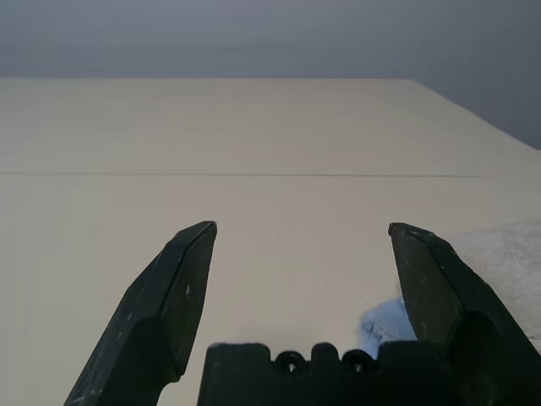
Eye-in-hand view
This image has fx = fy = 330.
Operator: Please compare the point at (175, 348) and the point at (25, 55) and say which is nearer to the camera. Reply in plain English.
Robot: The point at (175, 348), it seems.
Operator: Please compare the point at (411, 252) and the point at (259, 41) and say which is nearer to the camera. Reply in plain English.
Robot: The point at (411, 252), it seems.
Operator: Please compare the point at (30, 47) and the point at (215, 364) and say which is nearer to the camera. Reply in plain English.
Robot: The point at (215, 364), it seems.
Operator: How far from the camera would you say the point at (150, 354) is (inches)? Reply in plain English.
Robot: Close to 3.0 inches.
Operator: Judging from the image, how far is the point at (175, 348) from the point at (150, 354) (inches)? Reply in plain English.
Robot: Straight line: 0.3 inches.
